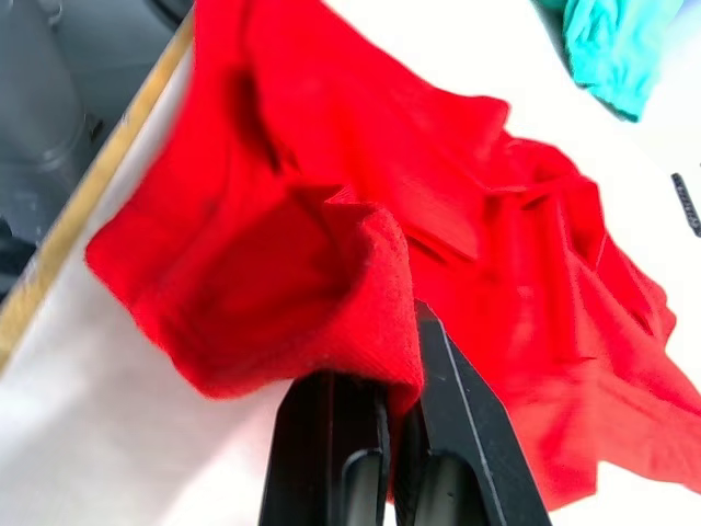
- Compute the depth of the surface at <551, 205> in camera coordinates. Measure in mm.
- Somewhere near 237 mm.
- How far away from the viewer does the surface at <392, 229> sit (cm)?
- Roughly 10 cm.
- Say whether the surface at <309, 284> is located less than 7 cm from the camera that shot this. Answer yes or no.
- no
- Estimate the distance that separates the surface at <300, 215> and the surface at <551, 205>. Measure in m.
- 0.16 m
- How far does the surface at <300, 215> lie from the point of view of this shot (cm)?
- 14 cm or so.
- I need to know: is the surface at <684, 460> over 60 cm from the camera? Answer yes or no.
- no
